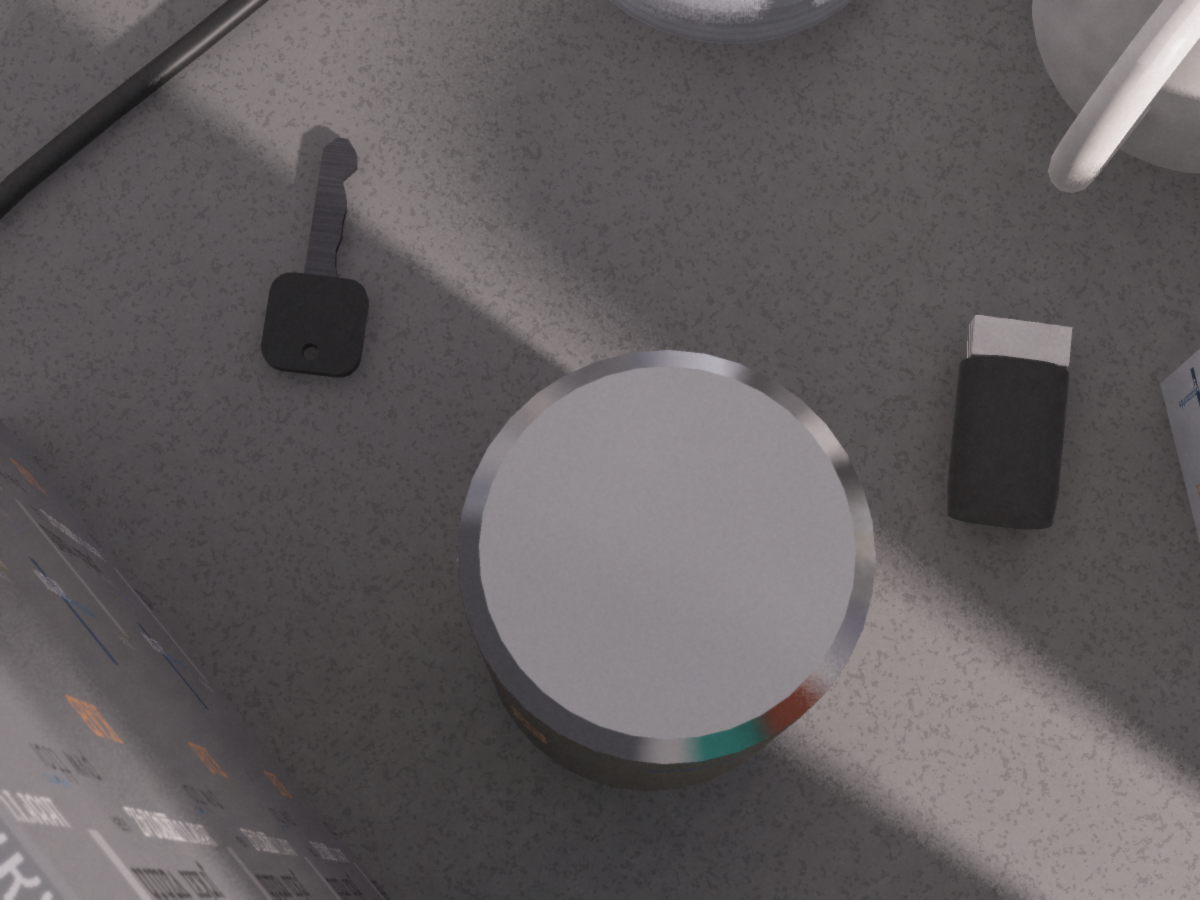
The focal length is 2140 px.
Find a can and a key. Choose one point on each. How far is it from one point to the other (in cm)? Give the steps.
Can: pixel (664, 566), depth ≈ 37.3 cm
Key: pixel (319, 290), depth ≈ 49.3 cm
Difference in the image plane ≈ 9.5 cm
Depth difference = 49.3 - 37.3 = 12.0 cm
Distance = √(difference in the image plane² + depth difference²) = √(9.5² + 12.0²) = 15.3 cm
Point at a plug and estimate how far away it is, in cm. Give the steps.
Location: (1009, 424)
Edges: (999, 526), (1019, 320)
Apparent size = √((1019 - 999)² + (526 - 320)²) = 207 px
Physical size ≈ 4.7 cm
Distance from the camera = focal length × physical size / apparent size = 2140 × 4.7 / 207 = 48.6 cm
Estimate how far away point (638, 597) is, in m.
0.372
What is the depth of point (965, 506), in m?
0.471
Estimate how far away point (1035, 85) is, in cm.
50.8
